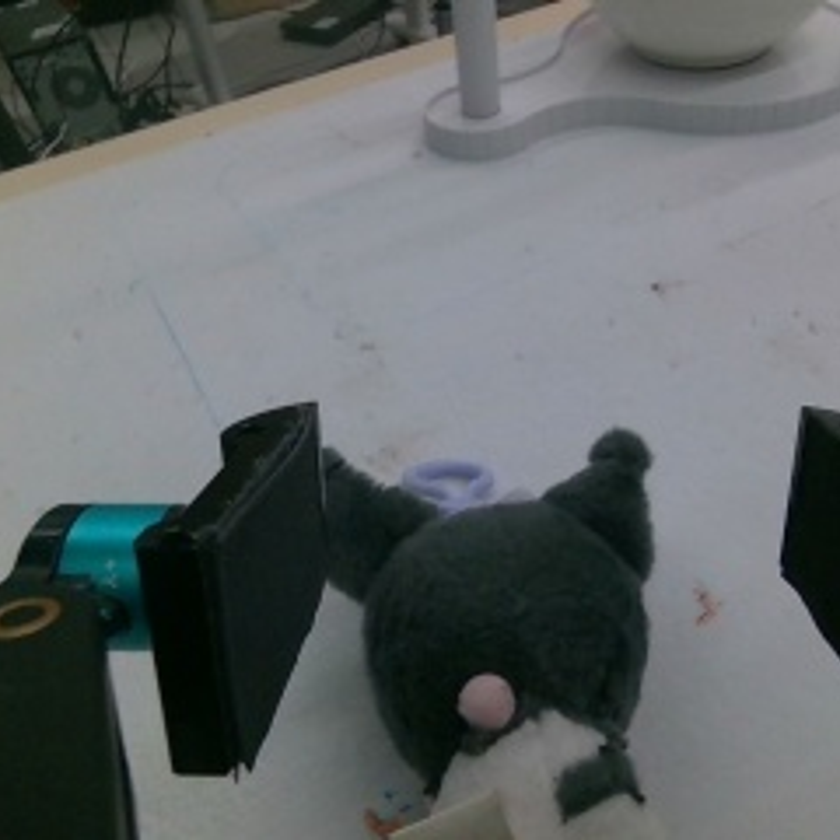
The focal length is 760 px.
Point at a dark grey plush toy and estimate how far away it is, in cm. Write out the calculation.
Pixel: (495, 586)
Opposite edges: (365, 622), (637, 602)
Span in pixels = √((637 - 365)² + (622 - 602)²) = 273 px
Physical span ≈ 5.6 cm
Distance = focal length × physical span / span in pixels = 760 × 5.6 / 273 = 15.6 cm
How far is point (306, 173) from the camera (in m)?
0.372
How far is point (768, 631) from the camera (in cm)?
19.4
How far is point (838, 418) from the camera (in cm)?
9.5
